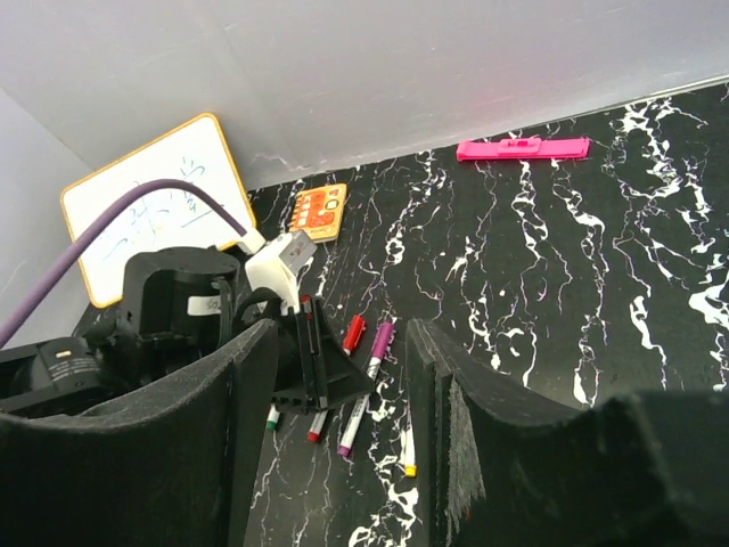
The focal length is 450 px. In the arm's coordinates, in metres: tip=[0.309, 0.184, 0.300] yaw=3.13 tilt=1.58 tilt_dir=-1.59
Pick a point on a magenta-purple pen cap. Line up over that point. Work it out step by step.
Magenta-purple pen cap: pixel (385, 329)
Spot straight below the gripper: (501, 509)
Offset right in the picture ≈ -0.083 m
Offset up in the picture ≈ 0.182 m
Picture right, in the arm's axes = (cos(yaw), sin(yaw)) = (cos(3.13), sin(3.13)) = (-1.000, 0.012)
Picture up, in the arm's axes = (-sin(yaw), cos(yaw)) = (-0.012, -1.000)
Move = offset right * picture right + offset up * picture up = -0.083 * (-1.000, 0.012) + 0.182 * (-0.012, -1.000) = (0.081, -0.183) m
Goal = tip + move = (0.309, 0.184) + (0.081, -0.183) = (0.390, 0.001) m
Distance to move = sqrt(0.081^2 + (-0.183)^2) = 0.200 m
Lined up already (within 0.02 m)? 0.200 >= 0.02, so no
